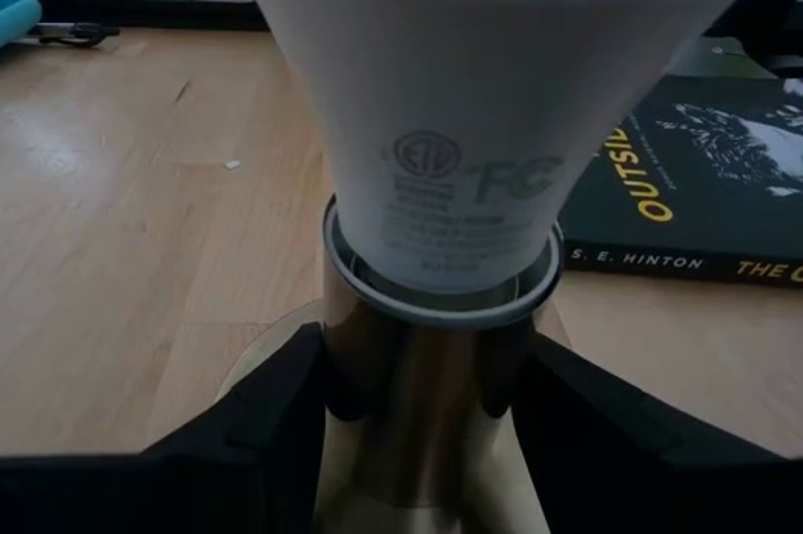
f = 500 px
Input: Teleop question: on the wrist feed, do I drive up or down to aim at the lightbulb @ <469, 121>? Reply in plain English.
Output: Up, in the image.
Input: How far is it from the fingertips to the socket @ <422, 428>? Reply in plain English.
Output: 24mm in a straight line.
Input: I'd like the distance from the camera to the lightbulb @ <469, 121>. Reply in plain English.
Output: Roughly 50mm from the viewpoint.
